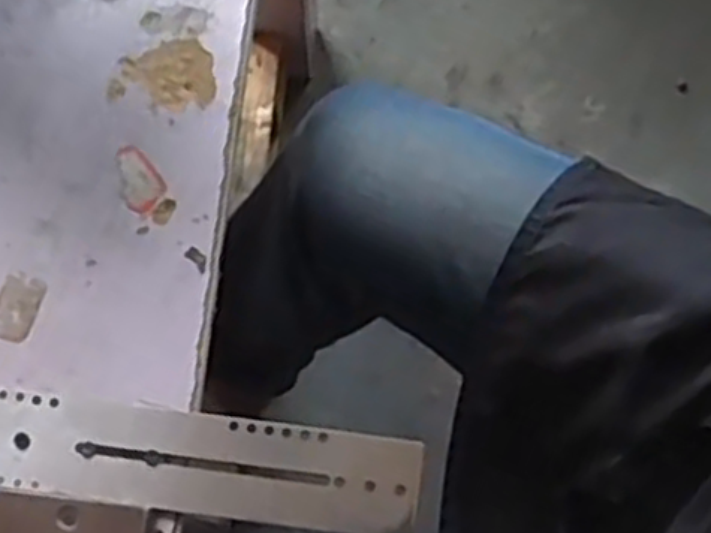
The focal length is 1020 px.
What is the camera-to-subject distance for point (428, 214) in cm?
61.1

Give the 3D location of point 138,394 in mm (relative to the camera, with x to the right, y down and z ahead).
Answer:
(-112, 66, 512)

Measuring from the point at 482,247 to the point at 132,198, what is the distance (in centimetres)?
20.2

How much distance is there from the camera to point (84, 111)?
1.851 ft

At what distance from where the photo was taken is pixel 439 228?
609mm

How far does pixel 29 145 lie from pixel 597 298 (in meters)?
0.328

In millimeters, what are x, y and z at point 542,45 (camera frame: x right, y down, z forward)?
(241, -286, 1364)

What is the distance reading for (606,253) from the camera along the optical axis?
23.10 inches

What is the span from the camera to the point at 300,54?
126.5 centimetres

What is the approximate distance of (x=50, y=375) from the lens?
0.513 metres

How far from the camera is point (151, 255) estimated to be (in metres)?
0.539

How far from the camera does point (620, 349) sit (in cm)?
57.1

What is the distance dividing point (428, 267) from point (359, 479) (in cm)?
16.7

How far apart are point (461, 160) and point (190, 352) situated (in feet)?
0.681

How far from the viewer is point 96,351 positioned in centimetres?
52.0

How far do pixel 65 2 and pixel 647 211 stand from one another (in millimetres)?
358

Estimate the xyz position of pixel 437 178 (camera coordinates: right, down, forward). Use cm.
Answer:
(4.8, -5.1, 61.0)

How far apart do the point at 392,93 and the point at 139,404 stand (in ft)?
0.866
